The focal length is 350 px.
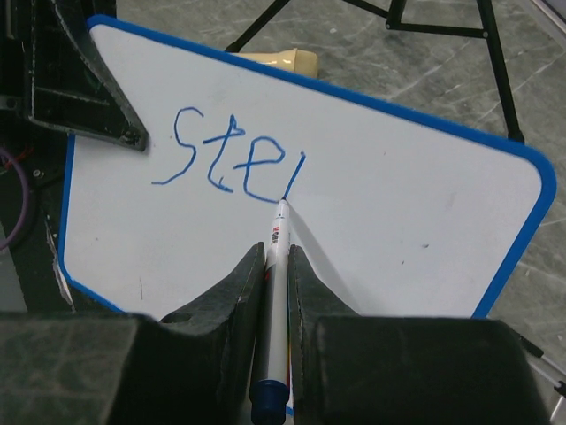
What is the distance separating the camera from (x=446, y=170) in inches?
6.88

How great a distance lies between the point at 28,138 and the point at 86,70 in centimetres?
36.2

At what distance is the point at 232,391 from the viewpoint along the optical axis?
65mm

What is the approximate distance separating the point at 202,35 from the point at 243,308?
1.878 feet

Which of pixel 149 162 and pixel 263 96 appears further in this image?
pixel 149 162

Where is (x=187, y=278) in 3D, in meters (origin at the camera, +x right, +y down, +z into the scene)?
(-0.073, 0.049, 0.249)

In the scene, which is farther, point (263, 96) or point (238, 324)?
point (263, 96)

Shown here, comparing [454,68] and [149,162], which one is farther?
[454,68]

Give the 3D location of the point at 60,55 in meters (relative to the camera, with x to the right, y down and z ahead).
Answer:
(-0.151, -0.102, 0.226)

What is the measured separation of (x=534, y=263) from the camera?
1.387ft

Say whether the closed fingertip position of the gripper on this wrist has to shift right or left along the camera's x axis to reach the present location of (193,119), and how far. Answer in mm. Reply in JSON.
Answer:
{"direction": "left", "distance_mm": 57}

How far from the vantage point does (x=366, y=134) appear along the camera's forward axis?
0.187m

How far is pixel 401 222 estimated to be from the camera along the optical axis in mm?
187

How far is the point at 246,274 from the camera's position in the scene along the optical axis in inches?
4.29

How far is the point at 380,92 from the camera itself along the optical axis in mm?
503

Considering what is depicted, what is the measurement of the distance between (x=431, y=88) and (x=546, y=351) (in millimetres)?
365

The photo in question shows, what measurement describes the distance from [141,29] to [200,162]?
0.093 m

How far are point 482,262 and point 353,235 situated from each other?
67mm

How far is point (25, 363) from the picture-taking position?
0.031m

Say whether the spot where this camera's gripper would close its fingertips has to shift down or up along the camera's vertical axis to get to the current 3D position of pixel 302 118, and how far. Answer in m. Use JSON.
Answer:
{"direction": "up", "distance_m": 0.071}

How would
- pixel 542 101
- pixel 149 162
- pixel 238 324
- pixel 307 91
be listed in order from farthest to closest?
pixel 542 101 > pixel 149 162 > pixel 307 91 > pixel 238 324

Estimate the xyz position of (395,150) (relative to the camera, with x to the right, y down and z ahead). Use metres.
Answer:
(0.056, -0.032, 0.183)

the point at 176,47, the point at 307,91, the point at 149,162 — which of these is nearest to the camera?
the point at 307,91

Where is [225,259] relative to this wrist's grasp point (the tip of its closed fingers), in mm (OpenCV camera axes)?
(-38, 15, 86)

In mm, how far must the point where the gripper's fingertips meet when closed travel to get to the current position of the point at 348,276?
70

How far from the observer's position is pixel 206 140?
0.223m

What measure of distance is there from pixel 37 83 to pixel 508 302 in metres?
0.502
